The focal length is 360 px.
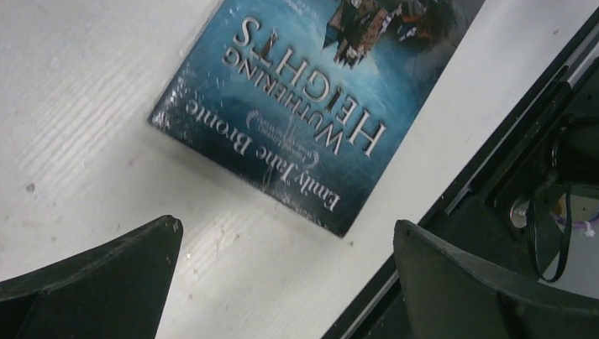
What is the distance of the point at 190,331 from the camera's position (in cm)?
24.4

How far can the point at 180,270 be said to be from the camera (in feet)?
0.773

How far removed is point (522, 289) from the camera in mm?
76

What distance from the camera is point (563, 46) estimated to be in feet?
1.119

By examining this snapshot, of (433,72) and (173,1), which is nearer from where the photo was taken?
(173,1)

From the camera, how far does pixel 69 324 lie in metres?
0.078

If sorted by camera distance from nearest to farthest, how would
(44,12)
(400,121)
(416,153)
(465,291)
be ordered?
(465,291)
(44,12)
(400,121)
(416,153)

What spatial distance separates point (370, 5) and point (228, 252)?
0.188 metres

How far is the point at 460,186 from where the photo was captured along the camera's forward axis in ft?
1.048

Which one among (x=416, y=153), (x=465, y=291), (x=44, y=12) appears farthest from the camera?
(x=416, y=153)

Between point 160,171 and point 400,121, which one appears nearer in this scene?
point 160,171

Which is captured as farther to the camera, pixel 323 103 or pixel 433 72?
pixel 433 72

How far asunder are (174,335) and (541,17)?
397 millimetres

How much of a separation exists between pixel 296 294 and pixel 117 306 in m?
0.189

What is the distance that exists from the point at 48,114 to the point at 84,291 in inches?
6.08

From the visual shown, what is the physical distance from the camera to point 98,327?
0.089 metres

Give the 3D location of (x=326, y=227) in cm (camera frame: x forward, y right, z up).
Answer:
(24.9, 1.8, -4.0)

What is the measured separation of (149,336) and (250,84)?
0.146 m

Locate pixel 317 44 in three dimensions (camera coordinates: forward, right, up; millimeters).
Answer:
(228, 11, 77)

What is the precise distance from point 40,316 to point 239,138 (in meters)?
0.157

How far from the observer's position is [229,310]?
25.3 centimetres

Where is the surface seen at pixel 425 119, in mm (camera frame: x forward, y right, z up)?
(293, 101, 40)

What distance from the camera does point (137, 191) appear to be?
0.220m
